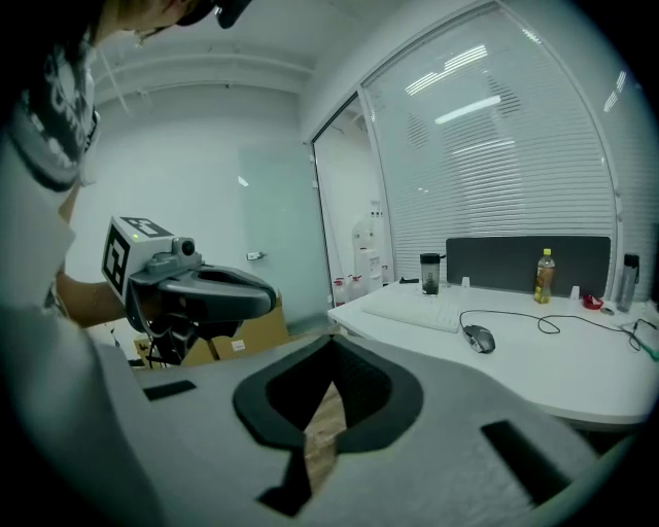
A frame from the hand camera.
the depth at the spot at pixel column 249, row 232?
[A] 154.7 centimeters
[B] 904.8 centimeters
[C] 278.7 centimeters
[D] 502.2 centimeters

A

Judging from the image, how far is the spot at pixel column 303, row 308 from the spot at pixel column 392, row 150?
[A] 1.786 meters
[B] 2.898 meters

A

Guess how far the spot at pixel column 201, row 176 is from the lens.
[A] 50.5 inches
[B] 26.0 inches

A

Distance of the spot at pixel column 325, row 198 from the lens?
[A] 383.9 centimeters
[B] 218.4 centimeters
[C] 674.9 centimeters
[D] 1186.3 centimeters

B

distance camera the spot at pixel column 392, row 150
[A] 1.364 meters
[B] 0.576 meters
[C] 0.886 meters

C

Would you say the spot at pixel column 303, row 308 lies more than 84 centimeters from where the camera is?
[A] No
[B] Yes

B

